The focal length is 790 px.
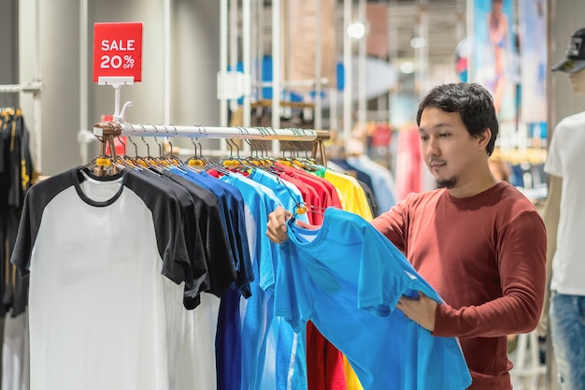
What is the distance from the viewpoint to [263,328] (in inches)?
104

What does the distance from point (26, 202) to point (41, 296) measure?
303 millimetres

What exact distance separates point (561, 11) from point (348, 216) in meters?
3.14

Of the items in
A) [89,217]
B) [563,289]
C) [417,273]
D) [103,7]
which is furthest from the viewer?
[103,7]

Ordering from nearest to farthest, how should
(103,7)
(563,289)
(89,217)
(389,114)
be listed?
(89,217)
(563,289)
(103,7)
(389,114)

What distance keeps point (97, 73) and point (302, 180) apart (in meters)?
0.85

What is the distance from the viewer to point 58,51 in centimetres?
471

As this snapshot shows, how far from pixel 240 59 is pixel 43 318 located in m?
10.2

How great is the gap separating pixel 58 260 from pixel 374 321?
3.32ft

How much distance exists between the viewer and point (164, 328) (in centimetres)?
240

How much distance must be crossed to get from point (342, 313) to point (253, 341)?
45 centimetres

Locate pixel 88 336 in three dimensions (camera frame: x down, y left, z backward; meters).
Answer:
(0.45, 0.64, -2.50)

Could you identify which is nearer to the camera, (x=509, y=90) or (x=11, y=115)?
(x=11, y=115)

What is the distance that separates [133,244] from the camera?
245cm

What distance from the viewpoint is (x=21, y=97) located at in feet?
14.8

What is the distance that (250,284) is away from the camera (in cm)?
262

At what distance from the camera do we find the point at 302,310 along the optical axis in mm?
2303

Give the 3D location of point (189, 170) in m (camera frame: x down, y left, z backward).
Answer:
(-0.09, 0.36, -2.77)

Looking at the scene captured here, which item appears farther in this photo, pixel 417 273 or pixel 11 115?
pixel 11 115

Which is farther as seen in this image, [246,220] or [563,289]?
[563,289]

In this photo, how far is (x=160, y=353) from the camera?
7.85 feet

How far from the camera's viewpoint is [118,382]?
8.14 feet

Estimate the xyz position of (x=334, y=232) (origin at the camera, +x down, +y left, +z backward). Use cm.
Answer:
(10, -11, -214)
